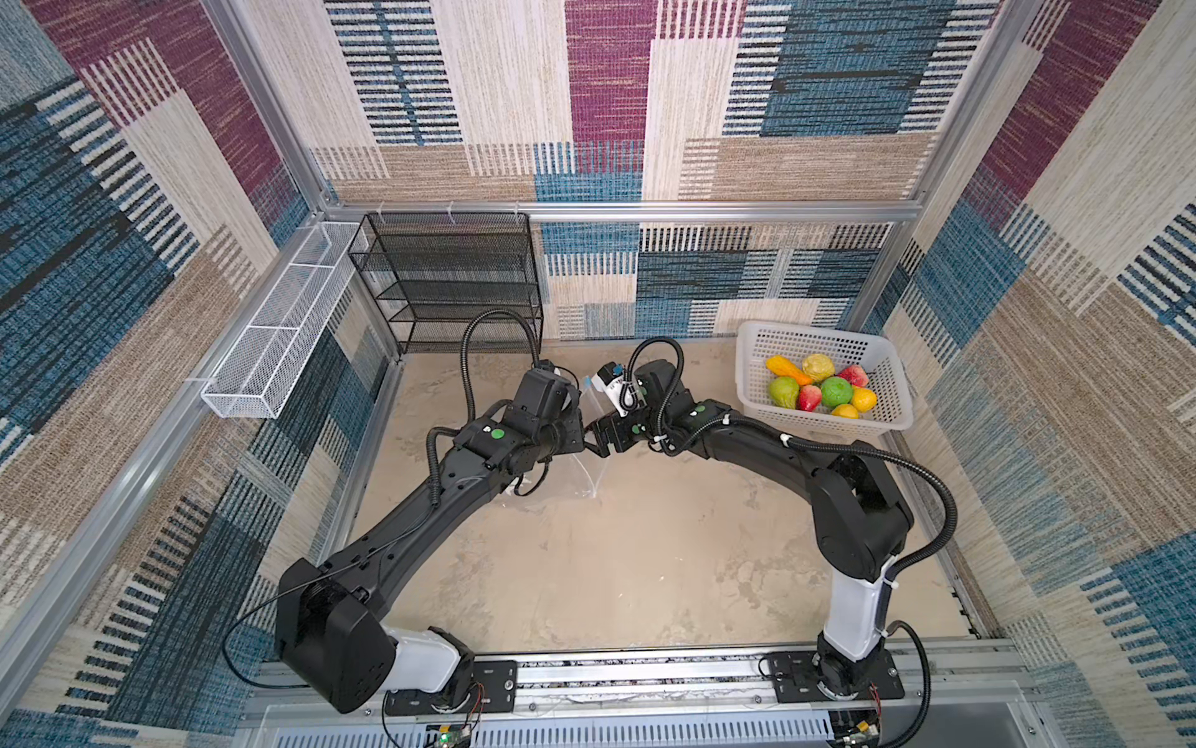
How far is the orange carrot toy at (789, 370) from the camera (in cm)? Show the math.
True size ≈ 11.1 cm
Edges: (767, 359), (811, 381)
Size in the image = √((811 - 767)² + (381 - 359)²) = 49 px
Focal length ≈ 470 px
Depth = focal length · true size / size in the image = 470 · 11.1 / 49 = 106.5 cm
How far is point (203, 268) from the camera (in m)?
0.68
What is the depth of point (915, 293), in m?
1.00
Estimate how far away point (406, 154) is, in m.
0.88
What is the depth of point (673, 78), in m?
0.79
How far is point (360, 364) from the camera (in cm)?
111.1
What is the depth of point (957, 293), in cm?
87.7
